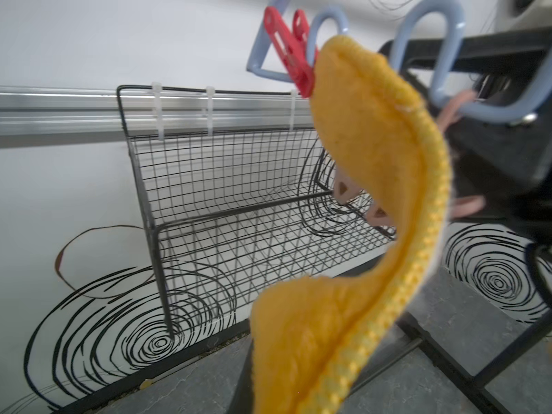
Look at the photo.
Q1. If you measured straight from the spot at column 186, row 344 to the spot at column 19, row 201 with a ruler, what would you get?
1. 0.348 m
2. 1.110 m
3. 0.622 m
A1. 1. 0.348 m

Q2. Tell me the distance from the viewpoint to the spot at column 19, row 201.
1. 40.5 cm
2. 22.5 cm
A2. 2. 22.5 cm

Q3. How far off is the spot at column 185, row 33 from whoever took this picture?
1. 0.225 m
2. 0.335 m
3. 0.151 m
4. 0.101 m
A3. 1. 0.225 m

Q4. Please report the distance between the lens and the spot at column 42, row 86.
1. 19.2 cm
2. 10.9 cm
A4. 1. 19.2 cm

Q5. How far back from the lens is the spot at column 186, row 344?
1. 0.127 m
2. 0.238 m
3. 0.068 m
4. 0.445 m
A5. 4. 0.445 m

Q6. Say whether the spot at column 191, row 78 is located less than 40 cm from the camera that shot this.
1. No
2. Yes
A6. 2. Yes

